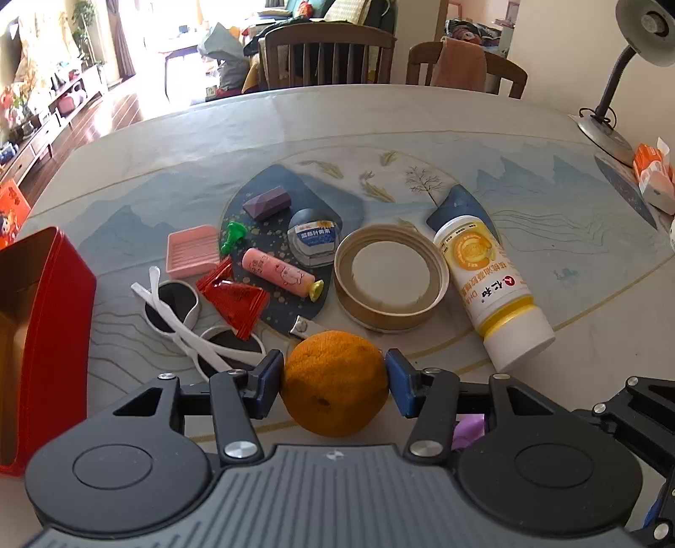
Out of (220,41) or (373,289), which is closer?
(373,289)

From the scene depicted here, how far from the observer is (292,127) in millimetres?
358

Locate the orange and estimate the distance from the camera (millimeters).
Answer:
(335, 382), 124 millimeters

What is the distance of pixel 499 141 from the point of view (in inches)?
14.83

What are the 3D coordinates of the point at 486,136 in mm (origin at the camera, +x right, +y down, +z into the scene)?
(219, -209, 381)

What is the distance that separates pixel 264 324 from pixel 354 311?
0.059 meters

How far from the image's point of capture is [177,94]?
2352mm

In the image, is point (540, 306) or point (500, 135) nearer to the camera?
point (540, 306)

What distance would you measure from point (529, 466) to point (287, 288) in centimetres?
18.1

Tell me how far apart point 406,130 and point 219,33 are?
2.222m

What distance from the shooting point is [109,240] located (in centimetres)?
24.4

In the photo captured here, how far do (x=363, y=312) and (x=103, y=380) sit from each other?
0.186m

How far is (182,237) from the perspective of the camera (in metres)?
0.234

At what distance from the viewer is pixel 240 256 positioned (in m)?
0.236

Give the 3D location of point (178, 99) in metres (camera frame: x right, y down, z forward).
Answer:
(-1.412, -1.661, 2.280)

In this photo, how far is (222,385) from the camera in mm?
94

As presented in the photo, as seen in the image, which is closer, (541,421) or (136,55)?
(541,421)

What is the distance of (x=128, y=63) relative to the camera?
9.391 ft
